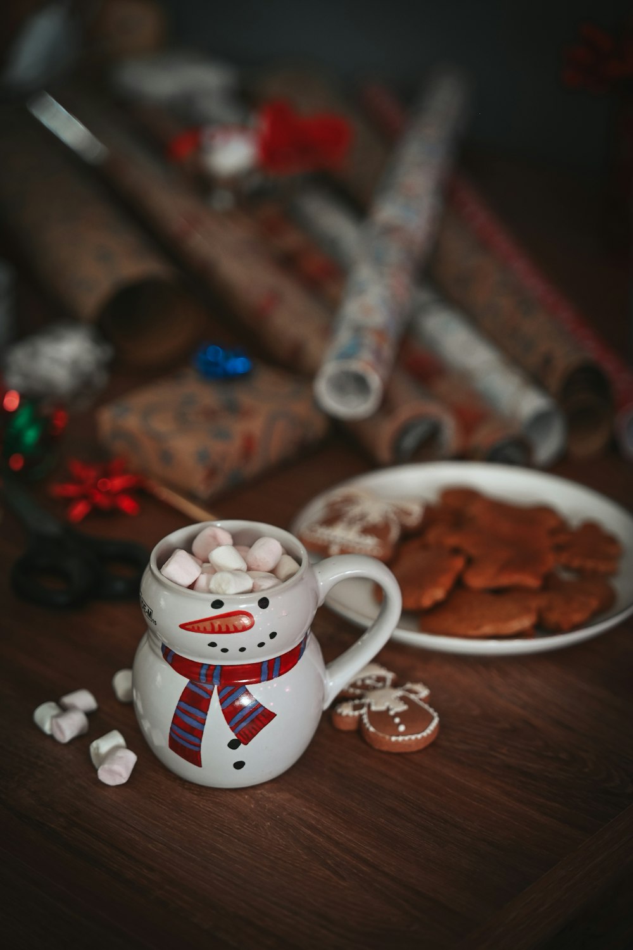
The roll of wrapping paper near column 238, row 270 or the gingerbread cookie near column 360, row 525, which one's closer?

The gingerbread cookie

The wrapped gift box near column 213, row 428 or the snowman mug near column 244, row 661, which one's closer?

The snowman mug

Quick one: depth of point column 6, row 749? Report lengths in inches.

About 28.0 in

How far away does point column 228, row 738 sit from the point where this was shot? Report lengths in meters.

About 0.665 m

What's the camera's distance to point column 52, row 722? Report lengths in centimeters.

About 71.6 cm

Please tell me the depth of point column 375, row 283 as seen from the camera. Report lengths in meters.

About 1.040 m

